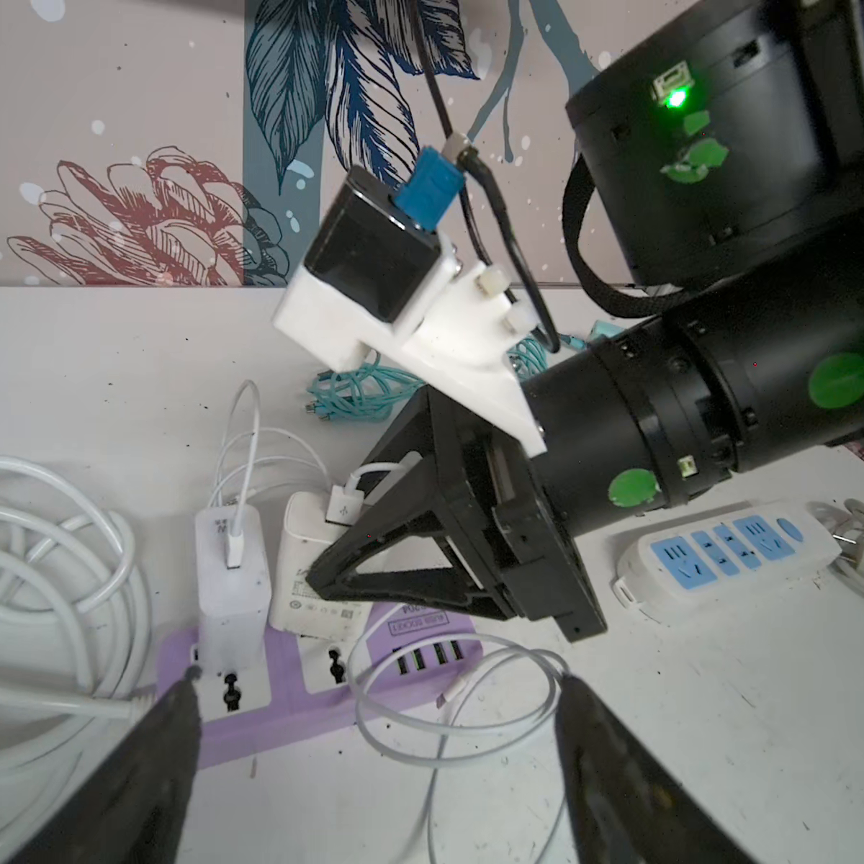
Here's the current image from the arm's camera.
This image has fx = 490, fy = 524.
Up or down from the gripper's aim in the wrist cam: how far to the purple power strip near x=302, y=715 (centimetres)? Format: JSON Positive means up. -> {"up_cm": -12.1}
Relative to the gripper, how far over to the left or right is the purple power strip near x=302, y=715 (centimetres)? Format: JSON Count left as positive. -> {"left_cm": 3.2}
how far sideways is the white plug near x=235, y=589 from the tool tip
[centimetres] Format: JSON Count left as positive. -> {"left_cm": 5.6}
How deep is the white plug near x=235, y=589 relative to the fingertips, in the gripper's pointing direction (centimetres)? Format: JSON -> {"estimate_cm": 8.5}
